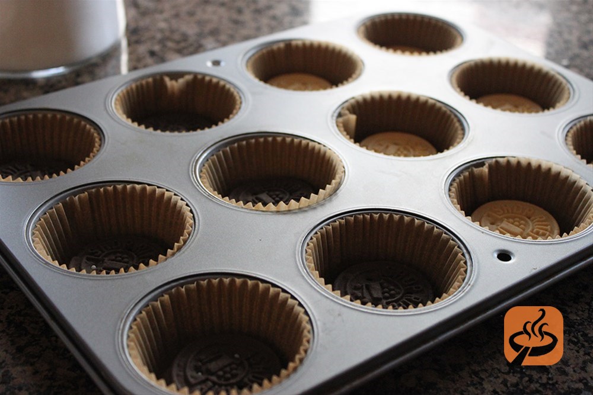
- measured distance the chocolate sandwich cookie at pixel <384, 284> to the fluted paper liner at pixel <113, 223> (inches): 5.1
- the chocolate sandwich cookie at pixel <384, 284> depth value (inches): 19.0
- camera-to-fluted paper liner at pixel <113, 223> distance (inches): 19.8
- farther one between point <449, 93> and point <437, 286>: point <449, 93>
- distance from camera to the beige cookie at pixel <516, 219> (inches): 20.8
